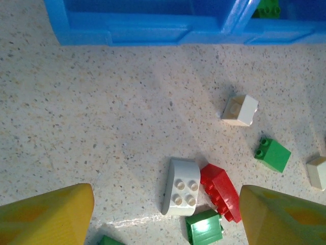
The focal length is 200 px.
**What's the minimum gripper opening that fits around the green brick seen at (272, 155) (cm)? Just the number.**
4.2

**how wide the small white brick seen at (240, 110) is (cm)? Just the number.**
3.5

